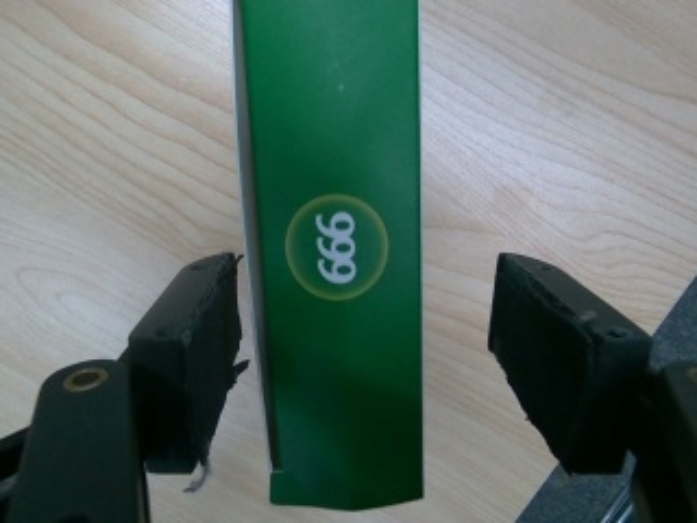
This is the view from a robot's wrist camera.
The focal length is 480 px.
How far away from the viewer does the spot at pixel (332, 338) sit?

Roughly 7.8 cm.

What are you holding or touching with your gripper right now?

I'm not holding or touching anything.

Depth to the green carton at (336, 251), please.

Roughly 7.6 cm.

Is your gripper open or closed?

It's open.

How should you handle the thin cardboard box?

Grip it gently to avoid crushing it.

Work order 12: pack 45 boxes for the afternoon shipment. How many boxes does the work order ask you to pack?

45 boxes

